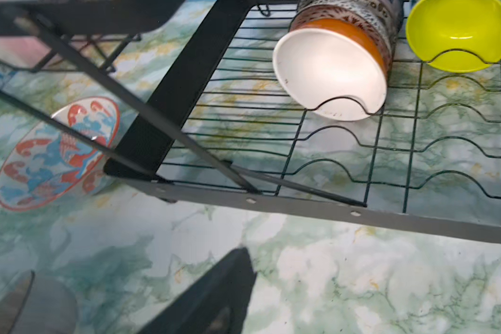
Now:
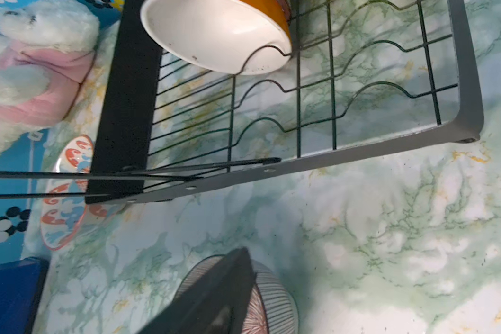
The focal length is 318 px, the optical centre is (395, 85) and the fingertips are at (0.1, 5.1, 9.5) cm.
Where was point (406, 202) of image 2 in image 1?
[455, 289]
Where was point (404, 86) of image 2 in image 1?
[480, 184]
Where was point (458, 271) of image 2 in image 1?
out of view
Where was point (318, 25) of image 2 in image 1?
[394, 99]
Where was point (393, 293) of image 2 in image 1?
out of view
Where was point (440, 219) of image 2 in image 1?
[487, 316]
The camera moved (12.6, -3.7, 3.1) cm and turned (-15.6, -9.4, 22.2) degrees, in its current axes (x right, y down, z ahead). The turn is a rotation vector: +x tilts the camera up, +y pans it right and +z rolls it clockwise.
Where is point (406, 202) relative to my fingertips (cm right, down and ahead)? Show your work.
Same point in image 1: (455, 289)
Lens distortion: small
Without the rotation = (455, 289) rotated by (15.6, 9.4, -22.2) degrees = (554, 149)
Shift in x = 554 − 406 = 148 px
Pixels from centre = 554 − 395 = 159 px
Depth = (focal length × move right − pixels from centre × move ahead) ÷ shift = (318 × 12.6 − 159 × 3.1) ÷ 148 = (4006.8 − 492.9) ÷ 148 = 3513.9 ÷ 148 = 23.7 cm
Right of the camera ≈ 0.8 cm
Down from the camera ≈ 8.2 cm
Offset = (right, down, depth) − fingertips = (0.8, 8.2, 23.7) − (0.1, 5.1, 9.5) = (0.7, 3.1, 14.2) cm
Between the fingers? no
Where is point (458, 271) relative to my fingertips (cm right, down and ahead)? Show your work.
Same point in image 1: out of view, so can't triangulate
Depth ≈ 21.4 cm
Right of the camera ≈ 4.2 cm
Down from the camera ≈ 11.7 cm
Offset = (right, down, depth) − fingertips = (4.2, 11.7, 21.4) − (0.1, 5.1, 9.5) = (4.1, 6.6, 11.9) cm
Between the fingers? no
